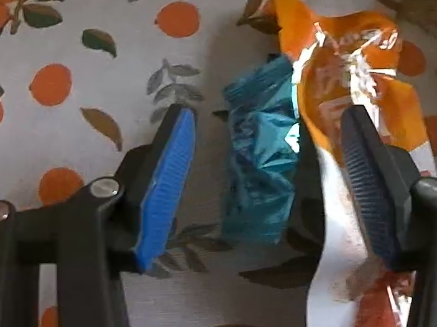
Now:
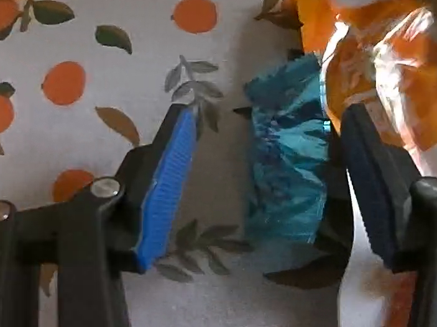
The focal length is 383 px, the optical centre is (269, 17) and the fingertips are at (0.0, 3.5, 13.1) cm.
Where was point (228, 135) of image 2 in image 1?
[207, 137]
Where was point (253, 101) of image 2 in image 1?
[231, 104]
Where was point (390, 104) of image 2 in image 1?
[370, 110]
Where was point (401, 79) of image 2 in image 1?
[375, 87]
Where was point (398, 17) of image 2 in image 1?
[374, 29]
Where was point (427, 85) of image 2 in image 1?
[399, 94]
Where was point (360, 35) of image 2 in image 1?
[337, 43]
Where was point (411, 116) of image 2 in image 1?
[384, 123]
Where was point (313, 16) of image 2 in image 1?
[292, 22]
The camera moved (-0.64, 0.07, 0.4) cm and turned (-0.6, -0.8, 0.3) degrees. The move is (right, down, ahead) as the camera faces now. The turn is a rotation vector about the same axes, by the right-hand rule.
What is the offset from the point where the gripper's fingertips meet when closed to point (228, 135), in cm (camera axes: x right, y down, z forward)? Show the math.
Match in image 1: (207, 137)
Lens distortion: small
Corrected for the turn = (207, 137) rotated by (0.6, 0.8, -0.3) degrees = (213, 133)
Disparity in x = 213 − 228 = -15 px
Pixels from centre = 213 − 269 = -56 px
Depth = (focal length × move right − pixels from centre × move ahead) / disparity = (383 × (-0.64) − (-56) × 0.4) / (-15) = (-245.12 − (-22.4)) / (-15) = -222.72 / (-15) = 14.8 cm
Right of the camera ≈ -1.7 cm
Down from the camera ≈ 4.8 cm
Offset = (right, down, depth) − fingertips = (-1.7, 4.8, 14.8) − (0.0, 3.5, 13.1) = (-1.7, 1.3, 1.7) cm
Would the fingertips close on that exact spot? maybe
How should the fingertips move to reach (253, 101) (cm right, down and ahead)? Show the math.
Match in image 1: (231, 104)
Lens distortion: small
Corrected for the turn = (231, 104) rotated by (0.6, 0.8, -0.3) degrees = (237, 100)
Disparity in x = 237 − 253 = -16 px
Pixels from centre = 237 − 269 = -32 px
Depth = (focal length × move right − pixels from centre × move ahead) / disparity = (383 × (-0.64) − (-32) × 0.4) / (-16) = (-245.12 − (-12.8)) / (-16) = -232.32 / (-16) = 14.5 cm
Right of the camera = (x − centre x) × depth / focal length = (253 − 269) × 14.5 / 383 = -0.6 cm
Down from the camera = (y − centre y) × depth / focal length = (101 − 17) × 14.5 / 383 = 3.2 cm
Offset = (right, down, depth) − fingertips = (-0.6, 3.2, 14.5) − (0.0, 3.5, 13.1) = (-0.6, -0.3, 1.4) cm
Would the fingertips close on that exact spot? maybe
